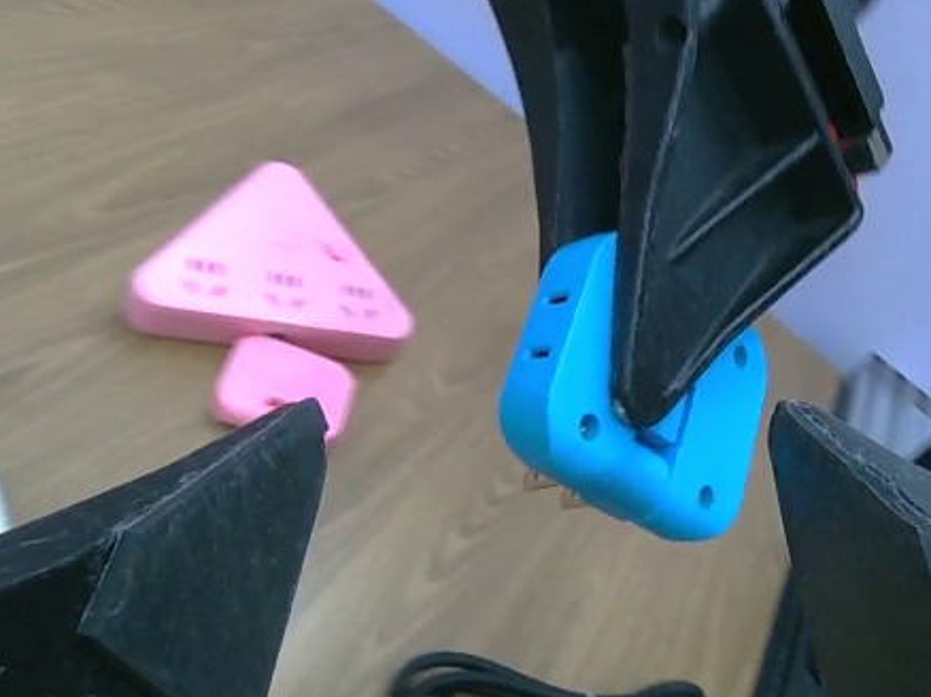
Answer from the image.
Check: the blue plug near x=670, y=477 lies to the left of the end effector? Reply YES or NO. NO
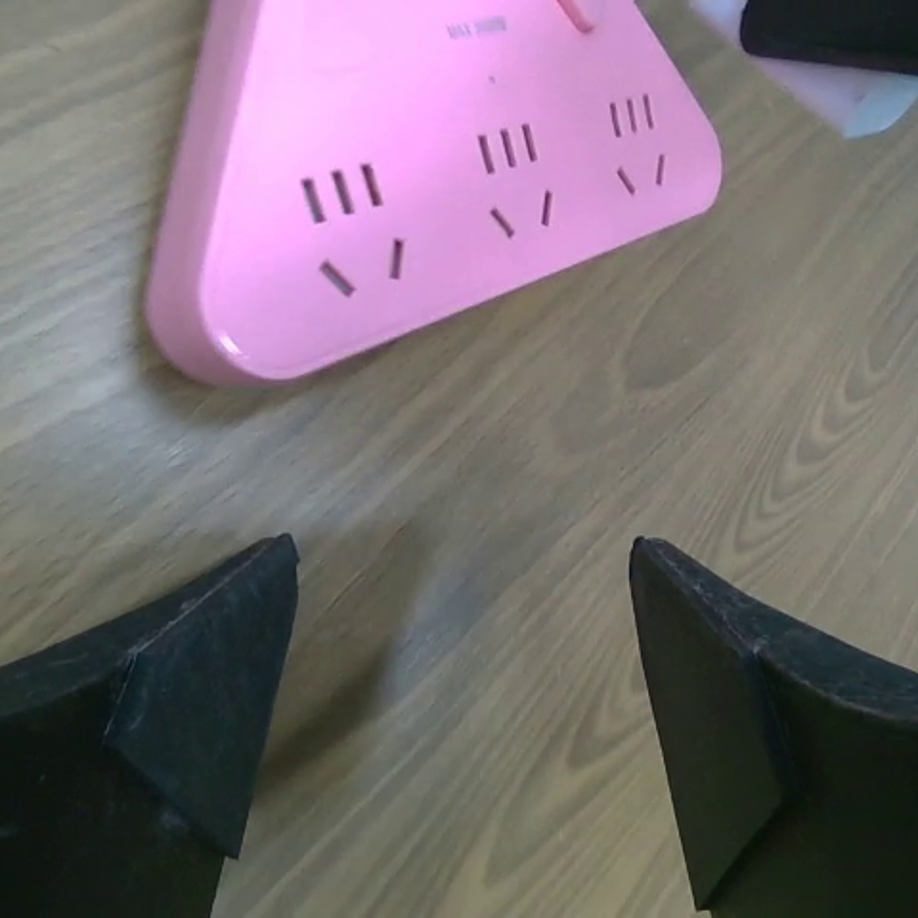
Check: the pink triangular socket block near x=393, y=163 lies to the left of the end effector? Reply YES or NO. YES
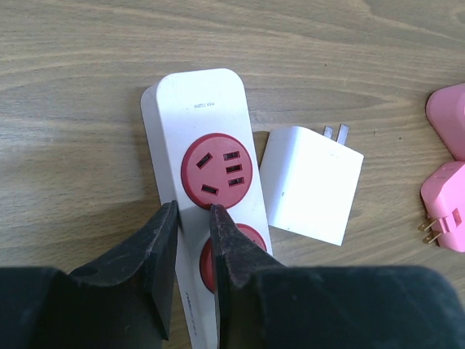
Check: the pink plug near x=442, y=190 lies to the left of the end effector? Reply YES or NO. NO
